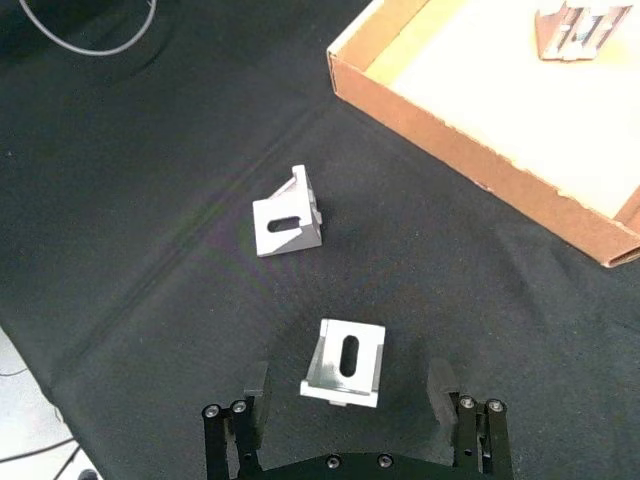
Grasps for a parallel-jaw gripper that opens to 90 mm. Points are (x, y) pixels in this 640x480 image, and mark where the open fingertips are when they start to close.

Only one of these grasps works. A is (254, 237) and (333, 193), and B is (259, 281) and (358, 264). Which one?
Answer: A

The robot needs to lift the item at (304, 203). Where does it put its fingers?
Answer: [[284, 179], [301, 259]]

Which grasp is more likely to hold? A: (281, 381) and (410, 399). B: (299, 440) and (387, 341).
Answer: A

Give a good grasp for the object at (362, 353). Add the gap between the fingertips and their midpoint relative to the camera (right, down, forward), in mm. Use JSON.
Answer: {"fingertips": [[301, 366], [392, 377]], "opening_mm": 47, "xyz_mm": [14, 68, 204]}

